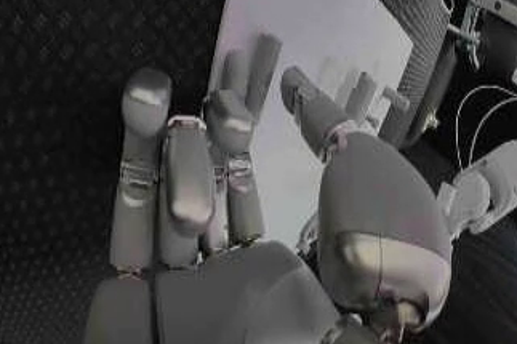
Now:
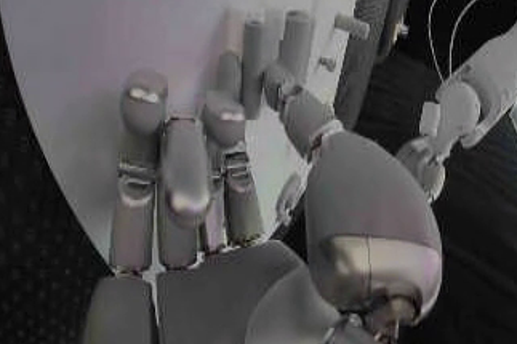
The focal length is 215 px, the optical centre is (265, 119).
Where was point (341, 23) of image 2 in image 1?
[387, 92]
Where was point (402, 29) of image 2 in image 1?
[432, 121]
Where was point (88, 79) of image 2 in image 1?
[254, 54]
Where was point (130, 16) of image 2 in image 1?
[286, 31]
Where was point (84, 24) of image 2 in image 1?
[264, 21]
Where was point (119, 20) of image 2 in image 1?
[280, 30]
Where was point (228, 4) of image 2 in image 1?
[329, 50]
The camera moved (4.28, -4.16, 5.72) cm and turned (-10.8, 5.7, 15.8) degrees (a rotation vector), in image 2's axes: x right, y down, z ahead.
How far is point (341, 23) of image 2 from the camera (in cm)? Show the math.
Match in image 1: (387, 92)
Lens distortion: too large to triangulate
Depth by eye ≈ 24.2 cm
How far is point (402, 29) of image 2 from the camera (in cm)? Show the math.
Match in image 1: (432, 121)
Lens distortion: too large to triangulate
Depth by eye ≈ 136.3 cm
